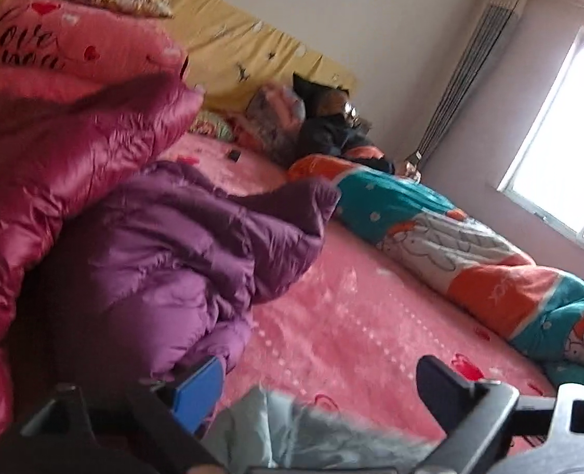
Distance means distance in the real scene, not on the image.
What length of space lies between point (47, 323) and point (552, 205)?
2.631 meters

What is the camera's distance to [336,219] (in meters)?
1.095

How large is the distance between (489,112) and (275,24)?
1633 mm

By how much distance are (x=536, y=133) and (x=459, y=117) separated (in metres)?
0.585

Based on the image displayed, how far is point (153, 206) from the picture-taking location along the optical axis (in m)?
0.286

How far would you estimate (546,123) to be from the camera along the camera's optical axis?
216.4 centimetres

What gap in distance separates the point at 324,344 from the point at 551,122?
8.389ft

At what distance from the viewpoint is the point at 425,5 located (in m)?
2.132

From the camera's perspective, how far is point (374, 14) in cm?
195.4

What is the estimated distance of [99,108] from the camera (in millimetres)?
253

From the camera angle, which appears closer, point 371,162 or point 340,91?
point 371,162

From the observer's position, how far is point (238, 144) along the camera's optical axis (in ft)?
4.779

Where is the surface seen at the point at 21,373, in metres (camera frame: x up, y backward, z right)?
(-0.078, -0.184, -0.168)

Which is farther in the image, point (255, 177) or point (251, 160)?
point (251, 160)

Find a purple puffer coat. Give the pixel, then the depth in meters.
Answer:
(189, 260), 0.284 meters

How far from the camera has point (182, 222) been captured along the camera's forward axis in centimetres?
29.5

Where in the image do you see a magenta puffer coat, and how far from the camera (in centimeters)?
[13, 219], 16.5 centimeters

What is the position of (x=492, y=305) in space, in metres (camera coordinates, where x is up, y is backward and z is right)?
(-0.159, -0.834, 0.481)

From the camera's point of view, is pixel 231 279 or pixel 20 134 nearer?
pixel 20 134
